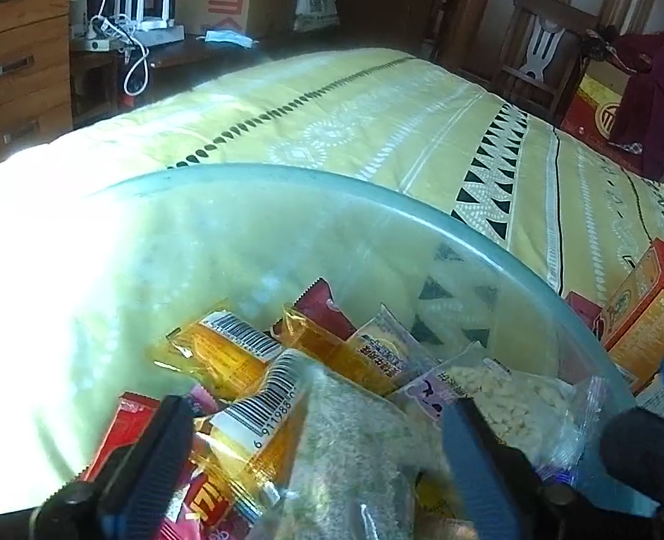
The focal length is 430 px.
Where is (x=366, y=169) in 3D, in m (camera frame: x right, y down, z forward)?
(0.045, -0.133, 0.561)

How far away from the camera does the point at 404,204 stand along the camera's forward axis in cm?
28.9

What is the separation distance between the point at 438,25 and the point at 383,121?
68.29 inches

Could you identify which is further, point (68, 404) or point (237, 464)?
point (68, 404)

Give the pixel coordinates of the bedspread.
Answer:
[388, 119]

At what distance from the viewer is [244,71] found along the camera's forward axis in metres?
0.742

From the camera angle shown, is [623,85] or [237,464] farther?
[623,85]

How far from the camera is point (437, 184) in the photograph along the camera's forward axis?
0.579m

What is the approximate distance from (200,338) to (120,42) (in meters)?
1.142

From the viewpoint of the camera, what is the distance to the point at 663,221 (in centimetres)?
85.7

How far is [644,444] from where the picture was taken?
73 millimetres

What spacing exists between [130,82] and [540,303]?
119.8 cm

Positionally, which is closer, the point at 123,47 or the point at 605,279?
the point at 605,279

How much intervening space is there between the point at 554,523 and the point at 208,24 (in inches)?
64.03

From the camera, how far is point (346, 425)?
0.161 metres

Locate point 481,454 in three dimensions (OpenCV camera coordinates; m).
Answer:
(0.031, 0.037, 0.079)

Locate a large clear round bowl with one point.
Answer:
[289, 173]

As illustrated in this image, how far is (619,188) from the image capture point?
89.8cm

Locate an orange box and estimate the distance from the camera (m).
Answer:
(655,303), 0.312 m

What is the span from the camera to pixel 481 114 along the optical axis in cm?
92.8
